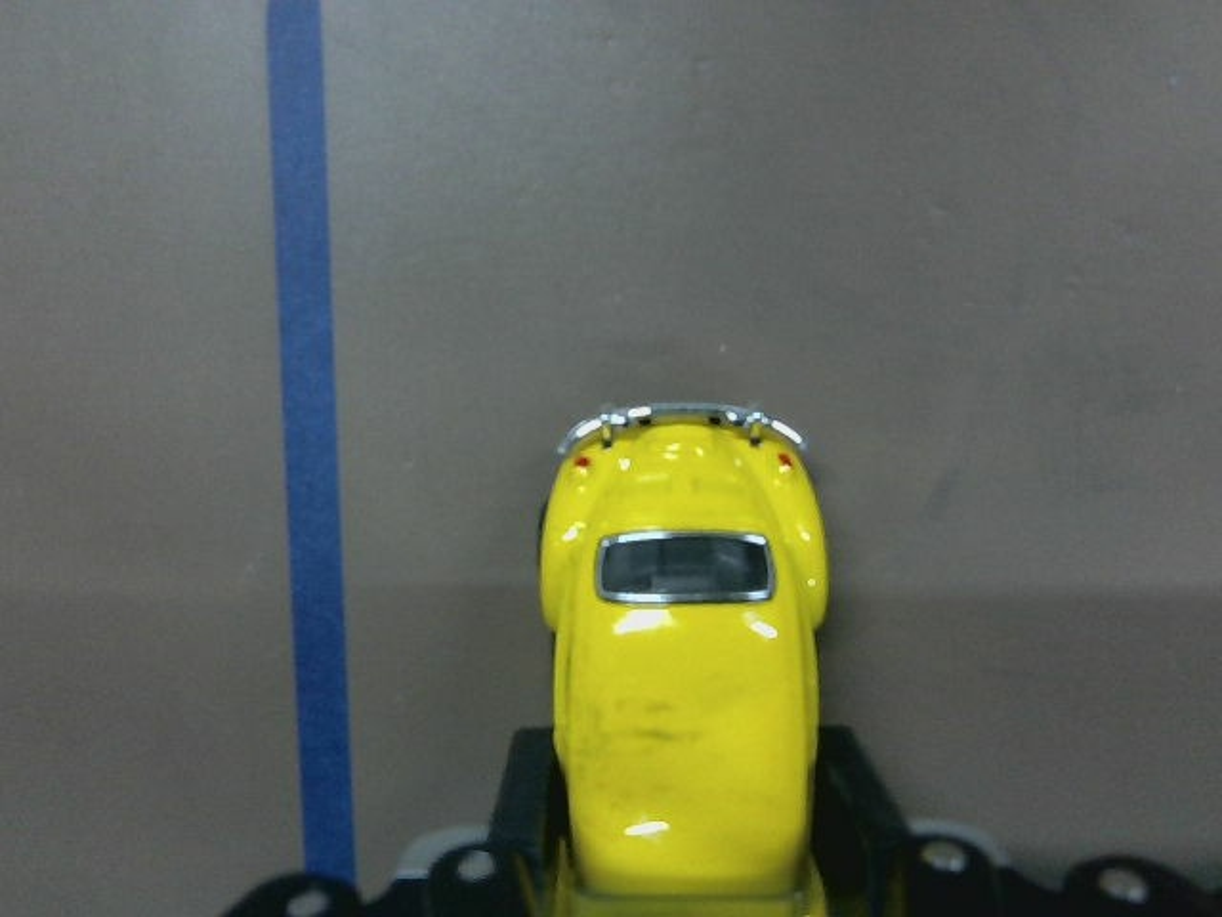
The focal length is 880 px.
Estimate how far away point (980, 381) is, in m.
0.156
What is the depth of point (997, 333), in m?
0.155
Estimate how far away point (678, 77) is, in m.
0.155
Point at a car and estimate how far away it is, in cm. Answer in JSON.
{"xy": [680, 535], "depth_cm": 13.5}
